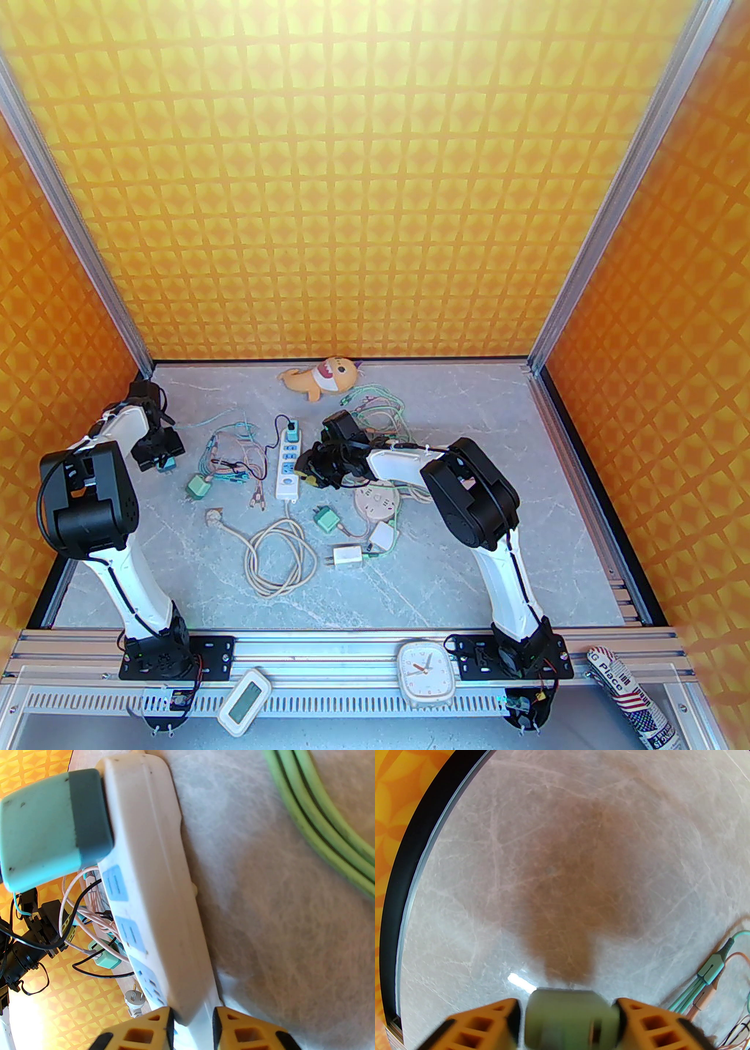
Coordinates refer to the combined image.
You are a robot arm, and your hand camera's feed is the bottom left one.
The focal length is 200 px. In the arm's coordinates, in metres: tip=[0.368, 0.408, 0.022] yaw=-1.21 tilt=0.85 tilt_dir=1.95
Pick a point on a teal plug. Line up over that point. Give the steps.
Teal plug: at (53, 826)
Going straight down, the gripper lands at: (192, 1007)
Error right in the picture ≈ -0.029 m
Error up in the picture ≈ 0.088 m
Picture right, in the arm's axes = (cos(yaw), sin(yaw)) = (cos(-1.21), sin(-1.21)) = (0.353, -0.936)
Picture up, in the arm's axes = (-sin(yaw), cos(yaw)) = (0.936, 0.353)
Move = error right · picture right + error up · picture up = -0.029 · (0.353, -0.936) + 0.088 · (0.936, 0.353) = (0.072, 0.058) m
New position = tip + move = (0.368, 0.408) + (0.072, 0.058) = (0.440, 0.466) m
Length of the move = √(0.072² + 0.058²) = 0.092 m
Already lined up (within 0.02 m)? 0.092 ≥ 0.02, so no
